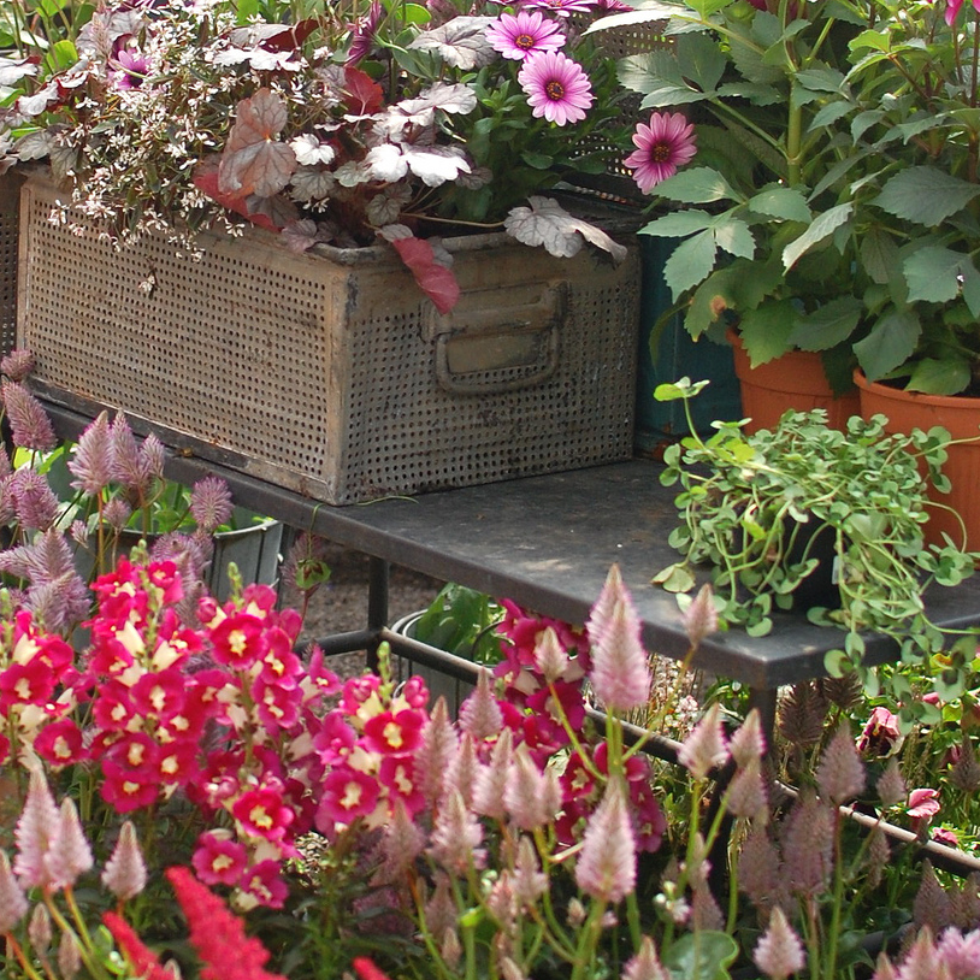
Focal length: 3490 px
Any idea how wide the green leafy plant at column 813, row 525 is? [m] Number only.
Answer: 0.16
